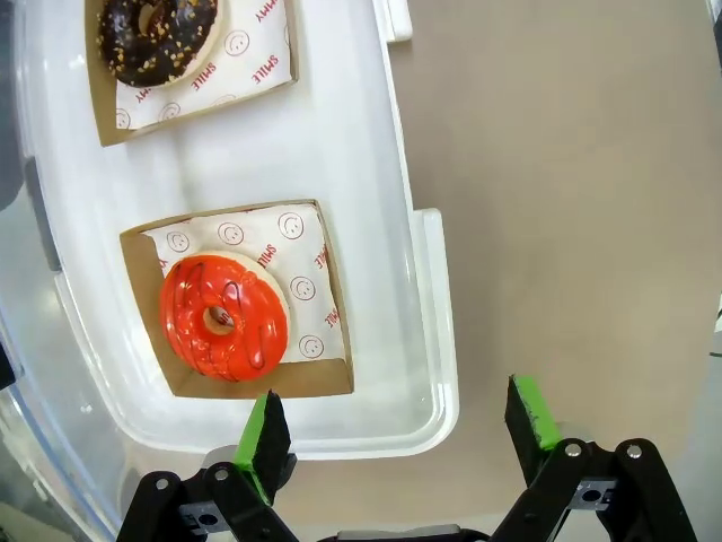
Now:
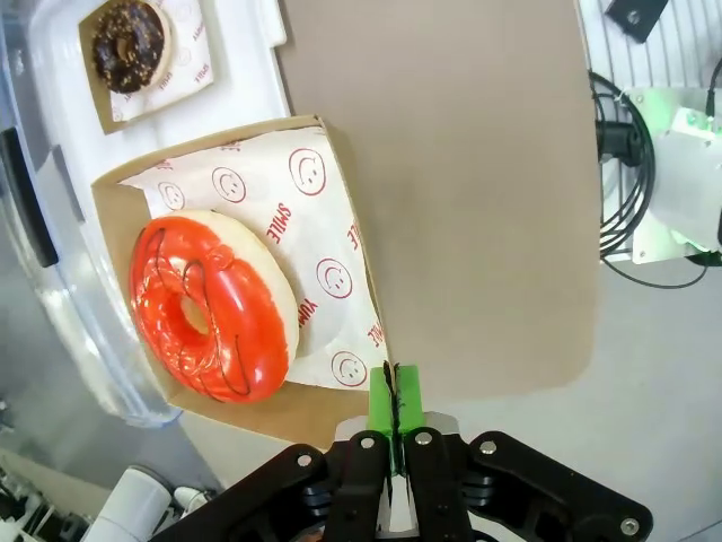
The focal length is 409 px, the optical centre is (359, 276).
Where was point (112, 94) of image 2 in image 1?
[119, 87]
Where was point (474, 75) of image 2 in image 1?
[626, 124]
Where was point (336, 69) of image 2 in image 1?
[466, 90]
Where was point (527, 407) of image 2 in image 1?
hidden
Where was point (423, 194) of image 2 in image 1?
[555, 270]
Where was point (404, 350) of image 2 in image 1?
[492, 457]
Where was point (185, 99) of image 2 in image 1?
[232, 106]
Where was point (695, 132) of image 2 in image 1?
out of view
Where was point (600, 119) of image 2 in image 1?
hidden
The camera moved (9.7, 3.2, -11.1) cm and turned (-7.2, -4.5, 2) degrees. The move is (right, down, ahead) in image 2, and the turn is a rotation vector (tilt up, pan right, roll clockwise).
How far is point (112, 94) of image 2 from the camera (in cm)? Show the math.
Same point in image 1: (119, 87)
Lens distortion: too large to triangulate
Depth by eye ≈ 33.0 cm
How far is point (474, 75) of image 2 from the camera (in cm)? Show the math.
Same point in image 1: (626, 124)
Lens distortion: too large to triangulate
Depth by eye ≈ 30.3 cm
